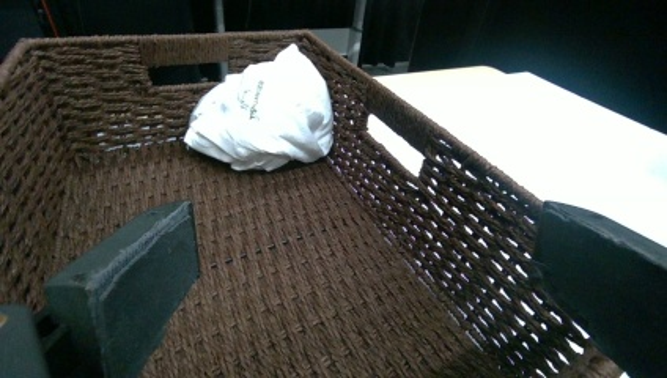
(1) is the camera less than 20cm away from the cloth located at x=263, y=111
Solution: No
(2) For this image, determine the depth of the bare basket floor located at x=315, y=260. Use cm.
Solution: 27.6cm
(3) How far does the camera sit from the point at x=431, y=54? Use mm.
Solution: 1497mm
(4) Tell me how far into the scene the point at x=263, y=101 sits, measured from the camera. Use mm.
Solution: 313mm
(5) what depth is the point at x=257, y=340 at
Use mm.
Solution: 221mm
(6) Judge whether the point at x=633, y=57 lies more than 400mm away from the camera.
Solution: Yes
